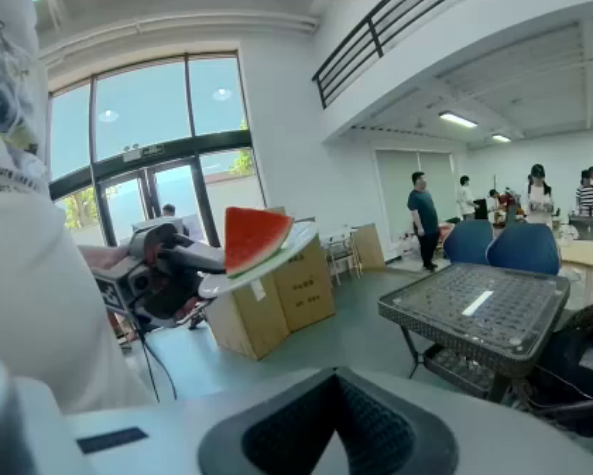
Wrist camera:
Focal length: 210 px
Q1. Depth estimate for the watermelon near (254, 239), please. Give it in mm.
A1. Around 224 mm.

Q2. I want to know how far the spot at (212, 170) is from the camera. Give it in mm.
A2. Around 3385 mm.

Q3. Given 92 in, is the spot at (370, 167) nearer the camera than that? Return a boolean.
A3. False

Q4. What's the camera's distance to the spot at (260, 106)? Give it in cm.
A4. Around 337.4 cm.

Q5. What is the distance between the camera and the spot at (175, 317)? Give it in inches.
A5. Around 9.2 in.

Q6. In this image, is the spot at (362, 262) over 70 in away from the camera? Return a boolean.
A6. True

